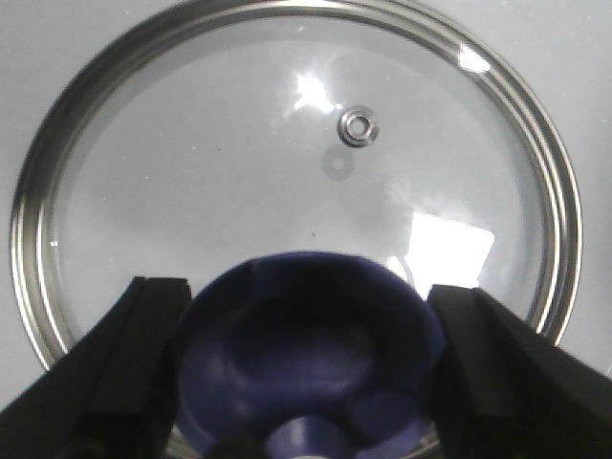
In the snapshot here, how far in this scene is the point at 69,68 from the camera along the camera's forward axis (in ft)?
0.450

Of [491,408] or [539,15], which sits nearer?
[491,408]

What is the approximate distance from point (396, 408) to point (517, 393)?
0.075ft

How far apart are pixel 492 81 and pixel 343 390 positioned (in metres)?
0.102

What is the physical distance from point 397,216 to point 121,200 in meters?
0.089

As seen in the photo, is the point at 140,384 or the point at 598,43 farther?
the point at 598,43

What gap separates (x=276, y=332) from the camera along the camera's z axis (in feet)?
0.300

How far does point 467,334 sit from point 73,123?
0.122 meters

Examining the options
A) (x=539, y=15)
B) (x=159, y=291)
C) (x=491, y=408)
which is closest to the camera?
(x=491, y=408)

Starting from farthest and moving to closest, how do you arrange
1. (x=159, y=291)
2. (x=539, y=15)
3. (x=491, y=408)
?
(x=539, y=15)
(x=159, y=291)
(x=491, y=408)

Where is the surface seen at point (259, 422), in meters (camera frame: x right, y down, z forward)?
(-0.009, 0.041, 0.090)

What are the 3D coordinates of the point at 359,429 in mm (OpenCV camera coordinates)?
(10, 43, 91)

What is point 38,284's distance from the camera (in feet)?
0.493

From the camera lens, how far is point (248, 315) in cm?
9.1

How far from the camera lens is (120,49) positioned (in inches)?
5.33

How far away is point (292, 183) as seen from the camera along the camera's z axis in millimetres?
150

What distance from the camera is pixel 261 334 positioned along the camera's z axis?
0.091 meters

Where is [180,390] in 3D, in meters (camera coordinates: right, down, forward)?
(-0.024, 0.035, 0.090)

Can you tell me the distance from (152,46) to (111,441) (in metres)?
0.104

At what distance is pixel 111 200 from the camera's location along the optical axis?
0.150 m

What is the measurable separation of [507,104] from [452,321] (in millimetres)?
79

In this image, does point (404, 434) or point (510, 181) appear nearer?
point (404, 434)

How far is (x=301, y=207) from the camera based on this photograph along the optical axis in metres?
0.153
